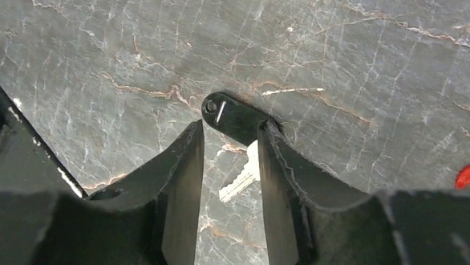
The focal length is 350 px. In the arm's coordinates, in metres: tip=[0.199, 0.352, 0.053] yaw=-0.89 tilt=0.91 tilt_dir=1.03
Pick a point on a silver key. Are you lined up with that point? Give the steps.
Silver key: at (249, 176)
Going straight down, the gripper lands at: (263, 116)
Error right in the picture ≈ -0.010 m
Error up in the picture ≈ -0.034 m
Picture right, in the arm's axes = (cos(yaw), sin(yaw)) = (cos(-0.89), sin(-0.89)) = (0.629, -0.777)
Picture up, in the arm's axes = (-sin(yaw), cos(yaw)) = (0.777, 0.629)
Move = error right · picture right + error up · picture up = -0.010 · (0.629, -0.777) + (-0.034) · (0.777, 0.629) = (-0.033, -0.014) m
New position = tip + move = (0.199, 0.352) + (-0.033, -0.014) = (0.166, 0.338) m
Length of the move = √((-0.033)² + (-0.014)²) = 0.036 m
Lined up (within 0.02 m)? 0.036 ≥ 0.02, so no
